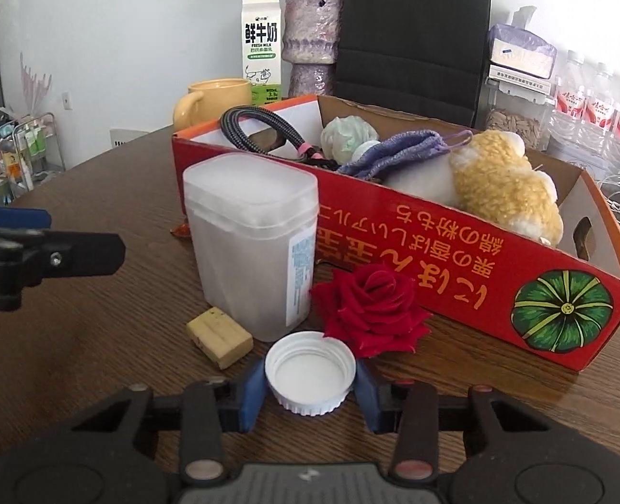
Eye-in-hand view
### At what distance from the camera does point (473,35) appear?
442 millimetres

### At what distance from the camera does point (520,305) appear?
170 millimetres

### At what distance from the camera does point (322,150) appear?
425 millimetres

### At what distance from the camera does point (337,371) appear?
135 millimetres

